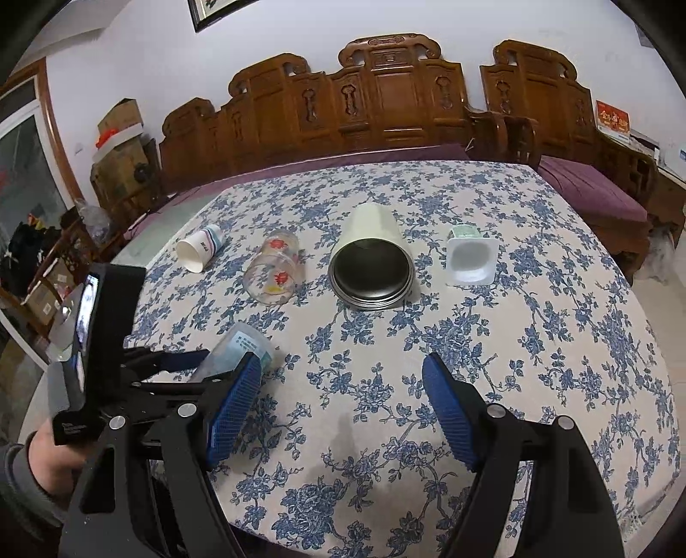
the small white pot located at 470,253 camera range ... 274 millimetres
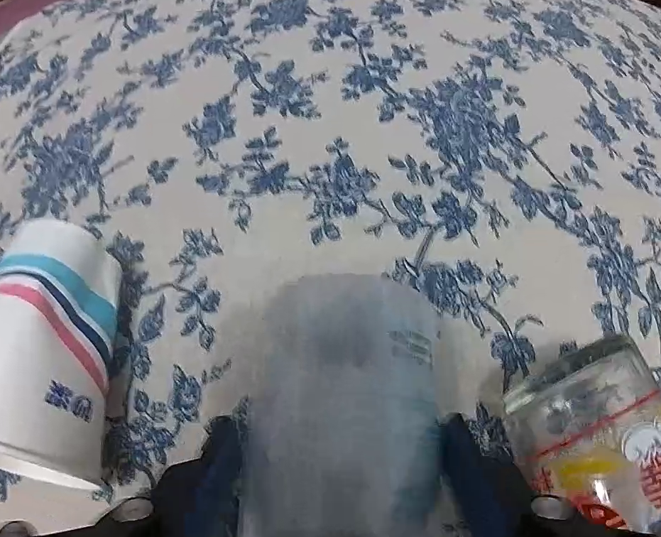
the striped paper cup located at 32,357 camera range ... 108 millimetres
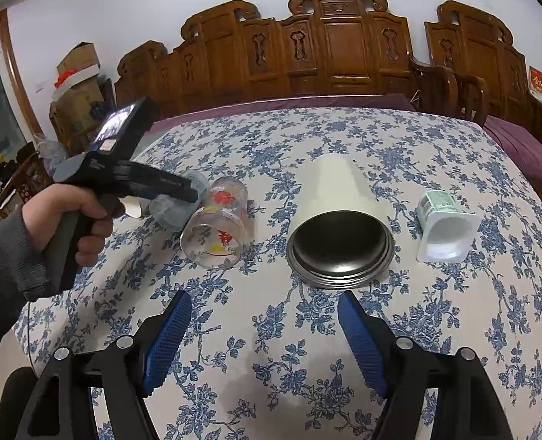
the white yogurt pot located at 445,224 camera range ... 186 millimetres
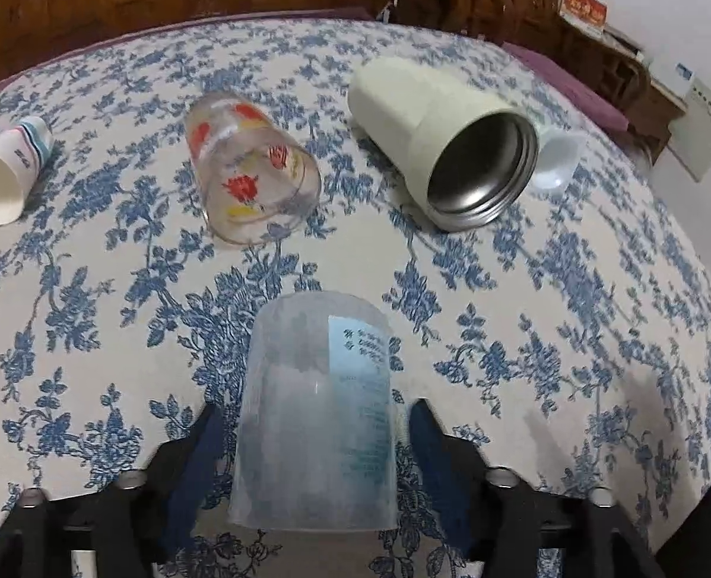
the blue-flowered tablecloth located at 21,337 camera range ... 143 millimetres
